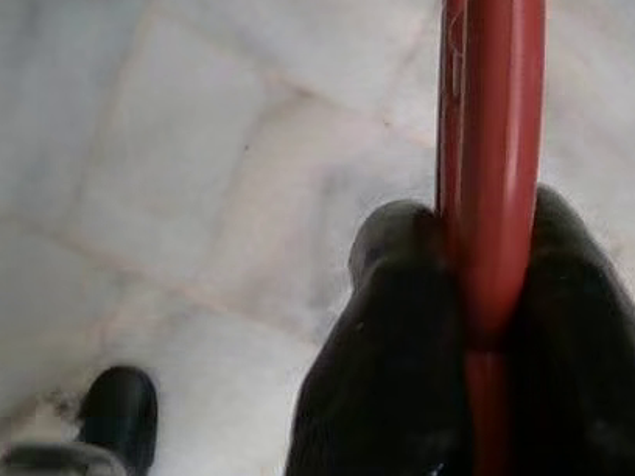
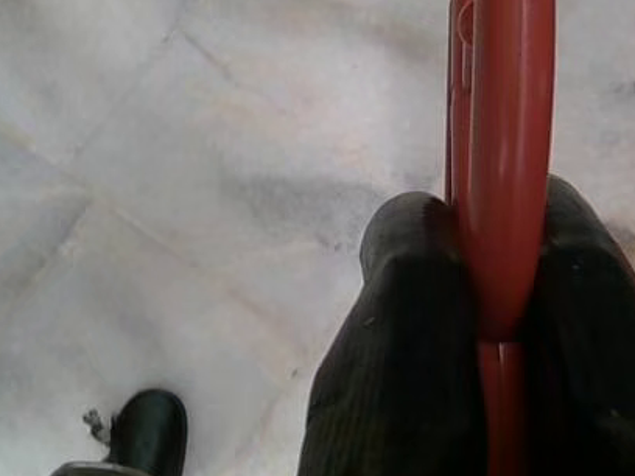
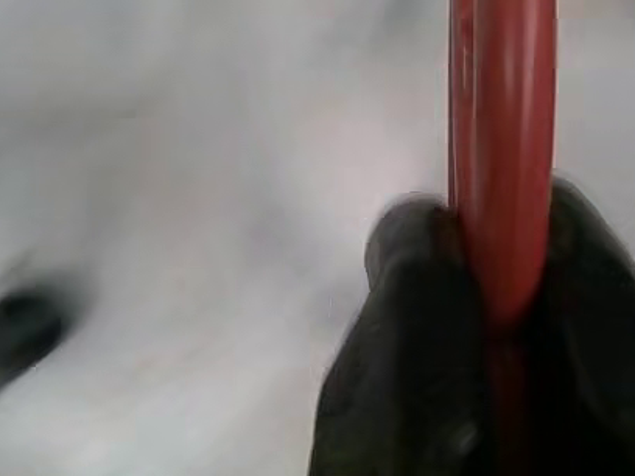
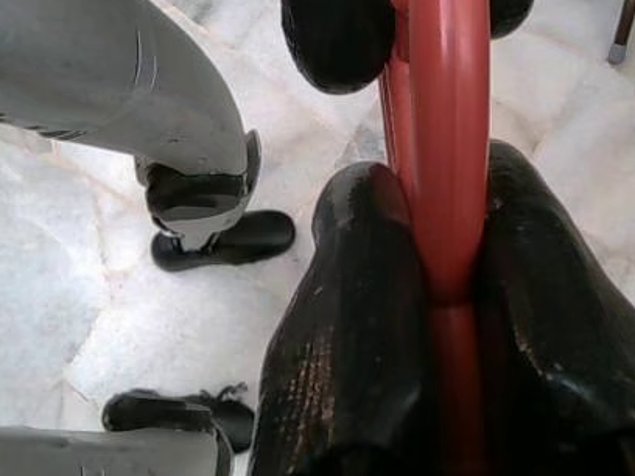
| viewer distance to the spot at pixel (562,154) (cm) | 84.8 |
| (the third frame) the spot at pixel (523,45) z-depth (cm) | 6.1 |
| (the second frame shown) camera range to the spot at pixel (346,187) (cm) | 66.4 |
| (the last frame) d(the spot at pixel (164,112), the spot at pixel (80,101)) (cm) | 4.8 |
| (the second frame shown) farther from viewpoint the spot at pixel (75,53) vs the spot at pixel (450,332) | spot at pixel (75,53) |
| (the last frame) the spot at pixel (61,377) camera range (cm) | 78.7 |
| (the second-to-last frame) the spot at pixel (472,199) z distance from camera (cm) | 6.7 |
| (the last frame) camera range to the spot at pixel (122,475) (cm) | 31.5 |
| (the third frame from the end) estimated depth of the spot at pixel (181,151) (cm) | 66.5 |
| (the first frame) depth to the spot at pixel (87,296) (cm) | 63.7 |
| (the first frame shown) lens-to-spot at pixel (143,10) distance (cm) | 66.1 |
